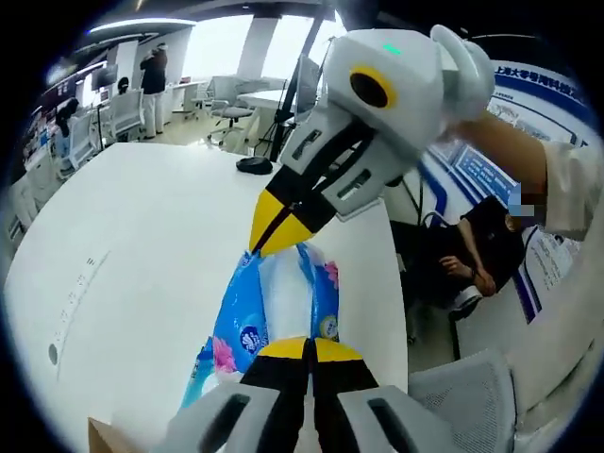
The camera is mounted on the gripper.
How far is the point at (235, 141) beyond the point at (222, 251) as seen from the camera? Reply in plain English.
The point at (235, 141) is farther by 73.0 in.

How far away from the viewer does the long white worktop @ (170, 236) sit? Reply in plain English.
Somewhere near 11.5 in.

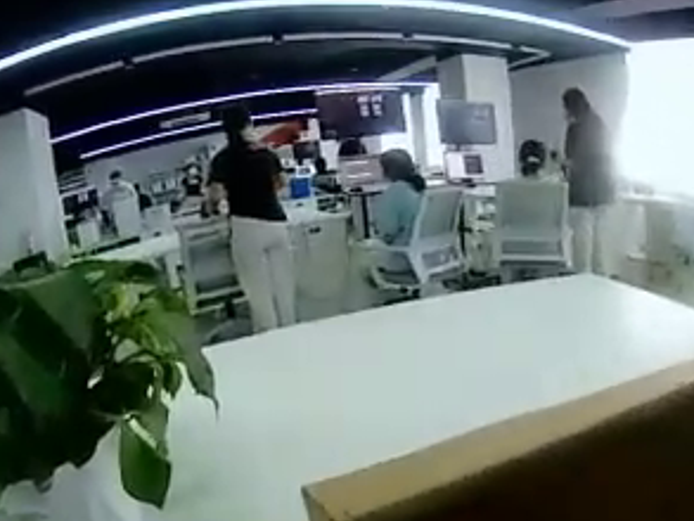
How far is the point at (394, 309) beyond the point at (145, 313) as seen from the camera? Reply in plain English.
The point at (394, 309) is farther by 24.6 in.

How far away from the viewer does the point at (285, 117) sit? Reply in plain English.
Somewhere near 244.7 in.

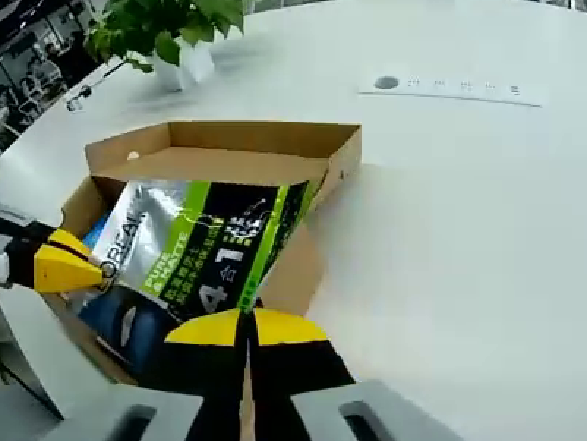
How far is the point at (458, 63) beyond the table @ (479, 224) as seen from the camera? Reply in plain English.
The point at (458, 63) is farther by 6.5 in.

How far away from the viewer does the point at (151, 252) sit? Reply in plain English.
Somewhere near 6.7 in.

